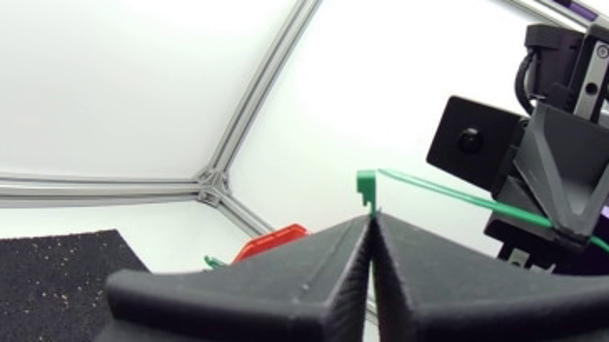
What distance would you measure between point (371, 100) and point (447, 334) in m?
0.80

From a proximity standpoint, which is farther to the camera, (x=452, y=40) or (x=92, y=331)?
(x=452, y=40)

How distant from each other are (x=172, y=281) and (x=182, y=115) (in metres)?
0.77

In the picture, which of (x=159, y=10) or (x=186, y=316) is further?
(x=159, y=10)

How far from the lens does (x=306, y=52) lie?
0.88 meters

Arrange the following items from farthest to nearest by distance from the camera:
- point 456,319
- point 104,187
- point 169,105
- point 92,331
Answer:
point 169,105
point 104,187
point 92,331
point 456,319

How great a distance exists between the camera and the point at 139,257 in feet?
1.85

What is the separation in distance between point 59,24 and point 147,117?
285 mm

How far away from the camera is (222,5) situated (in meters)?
0.69

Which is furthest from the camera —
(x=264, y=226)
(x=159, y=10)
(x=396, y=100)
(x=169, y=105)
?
(x=264, y=226)

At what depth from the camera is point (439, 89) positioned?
749 millimetres

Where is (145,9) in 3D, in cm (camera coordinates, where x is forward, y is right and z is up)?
(55.0, -27.4, 25.4)

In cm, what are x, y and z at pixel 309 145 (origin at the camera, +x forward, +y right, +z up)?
(87.0, 1.1, 5.7)

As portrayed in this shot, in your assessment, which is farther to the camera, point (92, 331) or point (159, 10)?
point (159, 10)

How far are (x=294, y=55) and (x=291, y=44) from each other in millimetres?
31

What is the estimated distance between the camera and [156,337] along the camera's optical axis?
0.167 ft

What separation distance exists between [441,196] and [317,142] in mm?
301

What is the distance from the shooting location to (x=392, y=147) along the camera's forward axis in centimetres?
79.1

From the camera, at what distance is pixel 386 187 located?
796 mm

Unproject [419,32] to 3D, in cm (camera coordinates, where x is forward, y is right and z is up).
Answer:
(76.4, 24.9, 30.4)

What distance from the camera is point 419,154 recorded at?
0.77 metres

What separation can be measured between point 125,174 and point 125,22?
0.32 meters

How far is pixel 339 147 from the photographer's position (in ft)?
2.76
